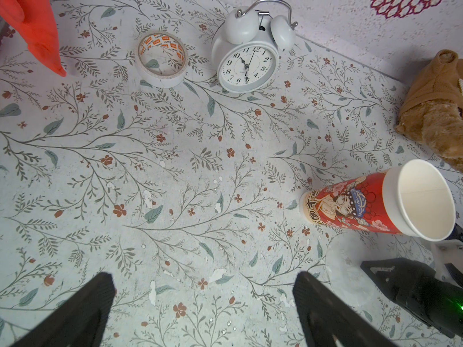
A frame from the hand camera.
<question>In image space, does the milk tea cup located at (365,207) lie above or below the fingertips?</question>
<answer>above</answer>
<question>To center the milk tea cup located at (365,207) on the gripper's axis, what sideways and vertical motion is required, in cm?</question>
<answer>right: 19.8 cm, down: 5.9 cm</answer>
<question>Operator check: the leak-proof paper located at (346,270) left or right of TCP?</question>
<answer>right</answer>
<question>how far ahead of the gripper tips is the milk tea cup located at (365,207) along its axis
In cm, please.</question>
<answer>13.6 cm</answer>
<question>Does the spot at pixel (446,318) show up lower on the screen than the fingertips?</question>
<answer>yes</answer>
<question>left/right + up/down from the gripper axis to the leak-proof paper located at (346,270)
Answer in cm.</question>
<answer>right: 25.6 cm, down: 22.6 cm</answer>
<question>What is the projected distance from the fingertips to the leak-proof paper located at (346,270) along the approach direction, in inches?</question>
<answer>7.0 in</answer>
